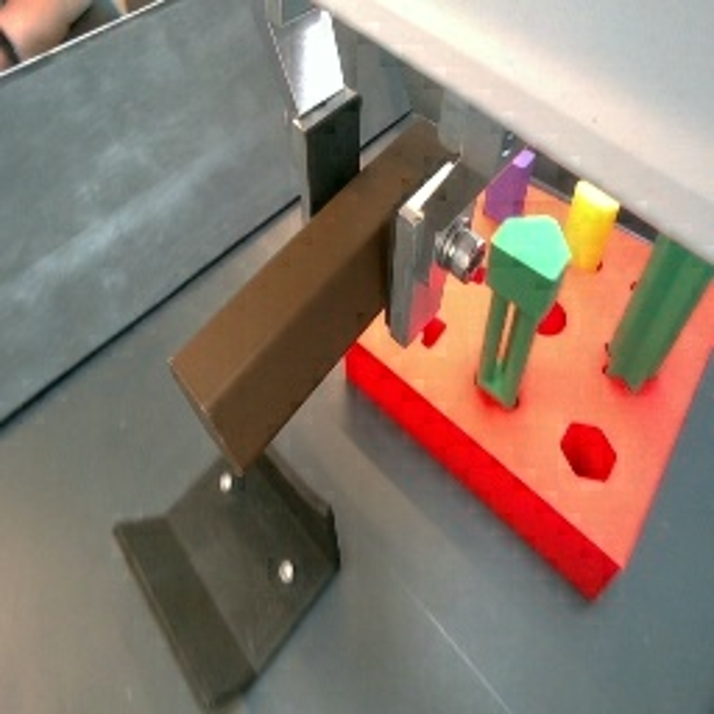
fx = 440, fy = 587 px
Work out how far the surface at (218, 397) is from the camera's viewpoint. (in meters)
I'd estimate 0.103 metres.

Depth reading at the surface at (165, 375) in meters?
Estimated at 0.412 metres.

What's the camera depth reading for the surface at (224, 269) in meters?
It's about 0.481 metres away.

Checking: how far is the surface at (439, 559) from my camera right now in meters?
0.313 metres from the camera.

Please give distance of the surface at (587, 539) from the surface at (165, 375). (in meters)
Straight line: 0.359 metres.

